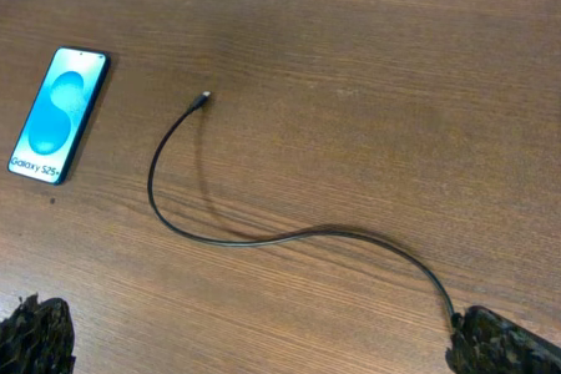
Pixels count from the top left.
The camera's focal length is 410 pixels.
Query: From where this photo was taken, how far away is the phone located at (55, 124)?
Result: 45.2 centimeters
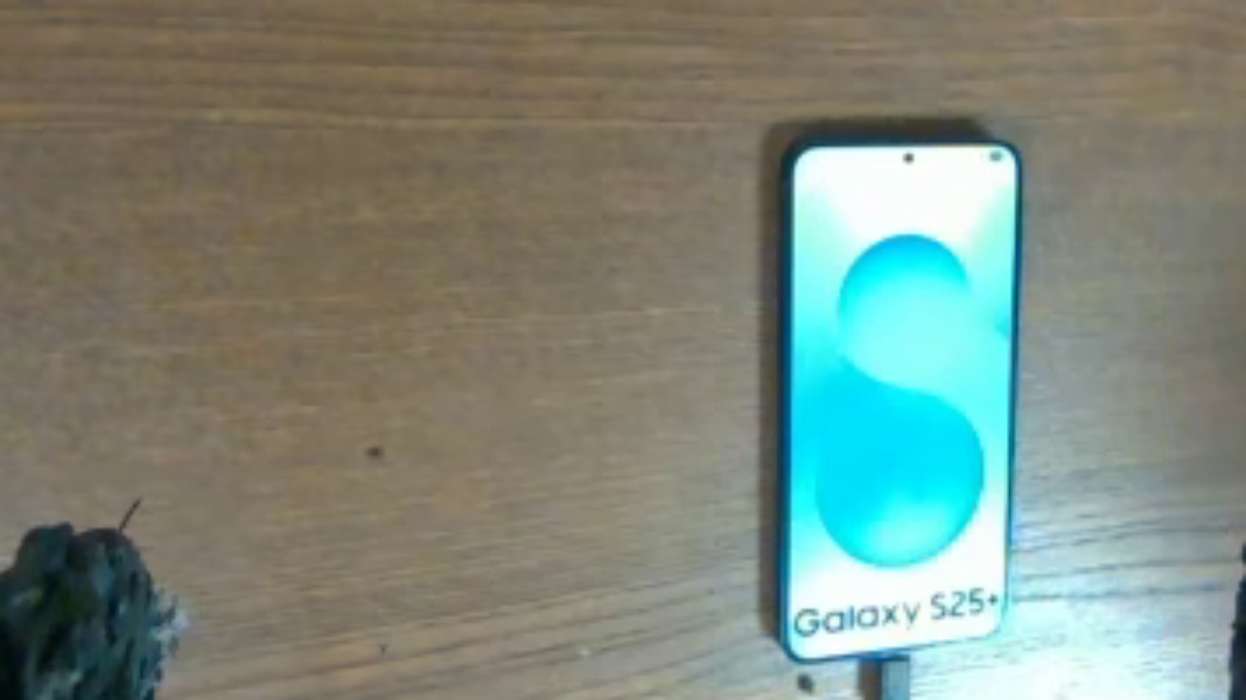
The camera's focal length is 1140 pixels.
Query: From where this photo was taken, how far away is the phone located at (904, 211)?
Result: 33.7 centimeters
